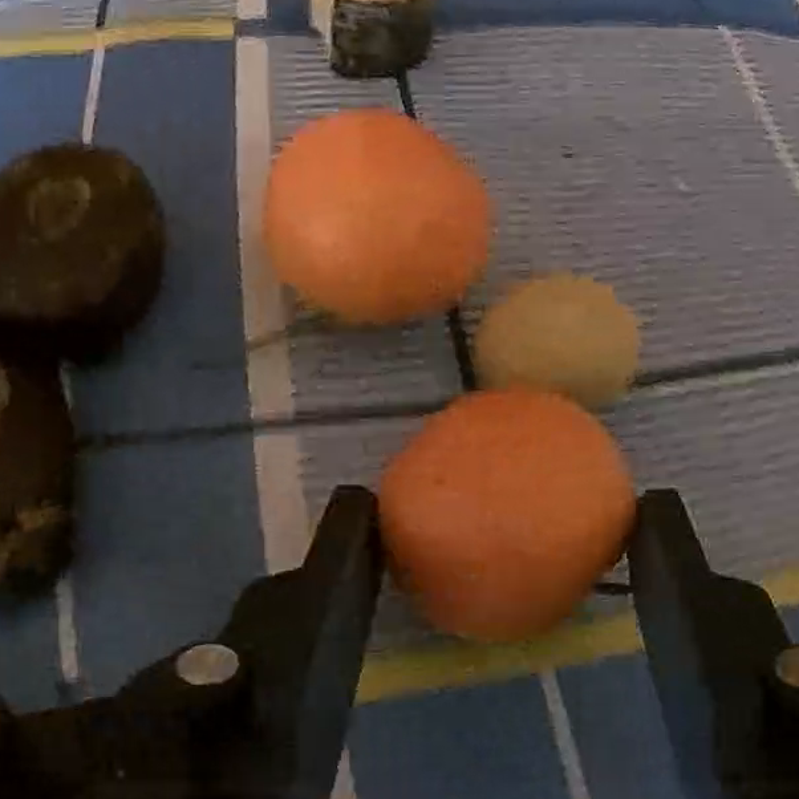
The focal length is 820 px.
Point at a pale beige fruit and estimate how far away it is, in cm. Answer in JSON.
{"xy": [563, 331], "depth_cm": 14.1}
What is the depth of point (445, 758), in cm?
11.5
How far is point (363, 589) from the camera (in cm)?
10.0
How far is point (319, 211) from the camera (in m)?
0.13
